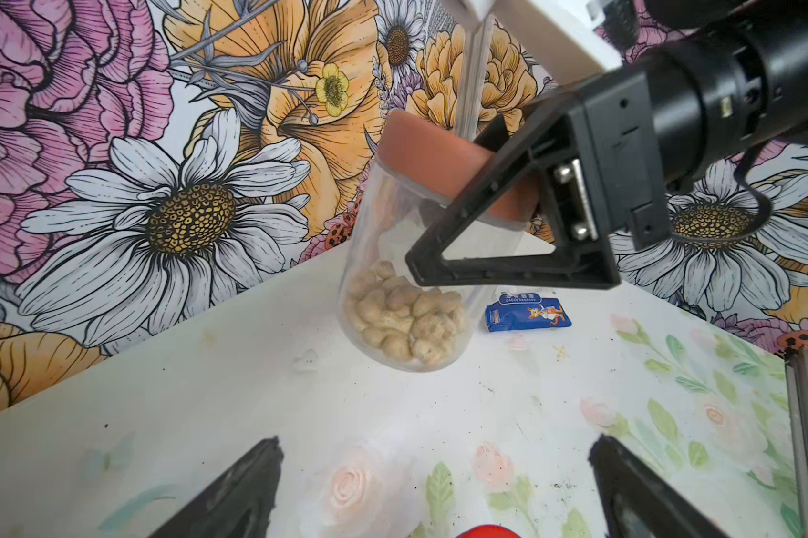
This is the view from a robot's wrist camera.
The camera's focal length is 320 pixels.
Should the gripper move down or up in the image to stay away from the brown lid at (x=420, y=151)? Down
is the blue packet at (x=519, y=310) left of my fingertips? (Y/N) N
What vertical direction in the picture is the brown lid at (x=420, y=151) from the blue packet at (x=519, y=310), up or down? Up
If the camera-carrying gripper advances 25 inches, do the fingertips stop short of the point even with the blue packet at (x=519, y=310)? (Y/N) N
